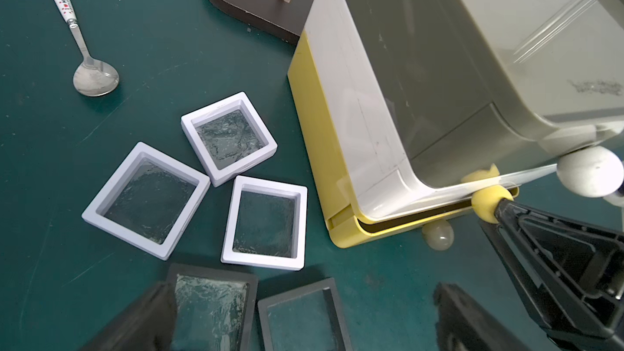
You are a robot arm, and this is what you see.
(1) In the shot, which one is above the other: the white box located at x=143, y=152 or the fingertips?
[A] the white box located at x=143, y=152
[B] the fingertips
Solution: A
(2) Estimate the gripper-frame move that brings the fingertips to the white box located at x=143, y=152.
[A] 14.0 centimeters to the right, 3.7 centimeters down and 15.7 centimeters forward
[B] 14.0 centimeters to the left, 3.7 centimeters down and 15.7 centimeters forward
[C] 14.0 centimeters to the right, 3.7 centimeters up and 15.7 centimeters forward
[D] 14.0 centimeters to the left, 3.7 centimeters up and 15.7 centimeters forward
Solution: B
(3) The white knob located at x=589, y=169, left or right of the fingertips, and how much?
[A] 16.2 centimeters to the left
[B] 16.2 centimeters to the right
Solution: B
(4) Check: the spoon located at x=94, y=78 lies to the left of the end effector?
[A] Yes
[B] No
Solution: A
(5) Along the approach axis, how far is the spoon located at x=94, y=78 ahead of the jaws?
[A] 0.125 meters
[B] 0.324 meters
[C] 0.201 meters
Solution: C
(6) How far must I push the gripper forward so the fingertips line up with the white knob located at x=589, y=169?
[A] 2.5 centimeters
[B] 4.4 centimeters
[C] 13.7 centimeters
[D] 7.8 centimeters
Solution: D
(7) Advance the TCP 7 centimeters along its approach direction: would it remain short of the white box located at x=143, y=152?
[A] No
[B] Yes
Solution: B
